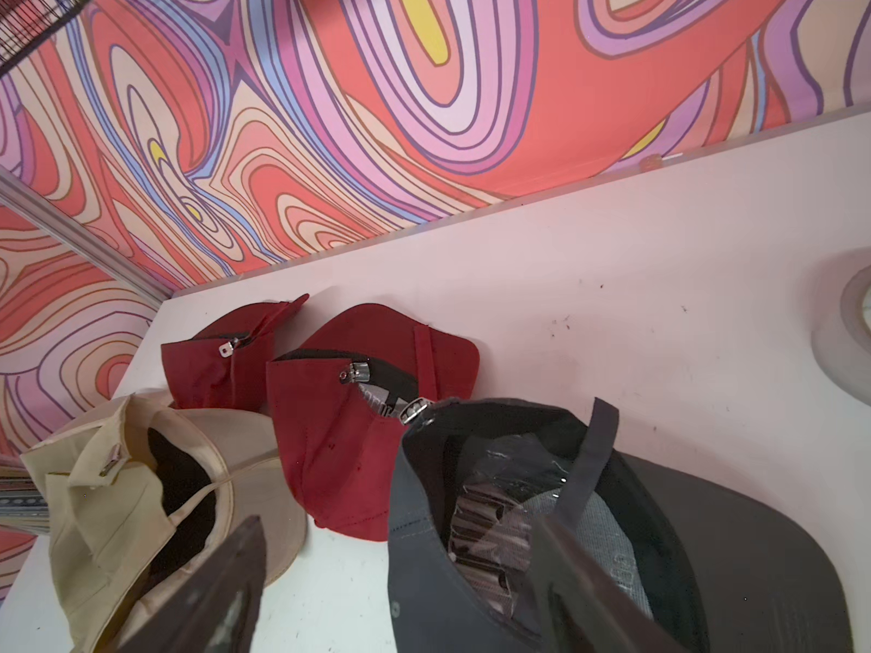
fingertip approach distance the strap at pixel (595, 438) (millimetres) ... 118
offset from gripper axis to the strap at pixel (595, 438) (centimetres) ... right 12.3 and down 7.7
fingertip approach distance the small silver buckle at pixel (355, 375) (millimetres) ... 259
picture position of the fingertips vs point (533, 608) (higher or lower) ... higher
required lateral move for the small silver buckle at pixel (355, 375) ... left
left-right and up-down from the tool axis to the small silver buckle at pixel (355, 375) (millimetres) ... left 51 and down 127
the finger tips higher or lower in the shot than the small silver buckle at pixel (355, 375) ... lower
